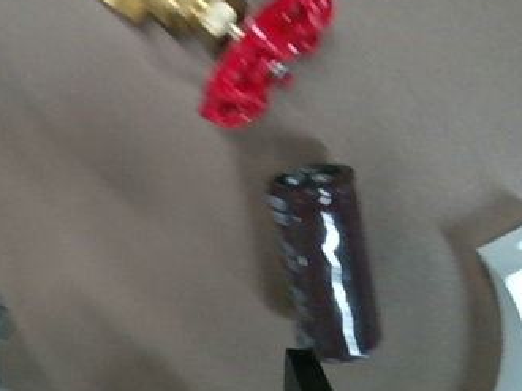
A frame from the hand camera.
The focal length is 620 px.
(1) Please estimate the real-world length of the dark electrolytic capacitor at pixel (315, 201), taking its longest visible dimension.
Solution: about 2.6 inches
(2) Estimate the dark electrolytic capacitor at pixel (315, 201)'s real width, not how big it looks in the image.
Solution: about 1.0 inches
(3) Give the depth of the dark electrolytic capacitor at pixel (315, 201) relative to the camera.
Solution: about 7.7 inches
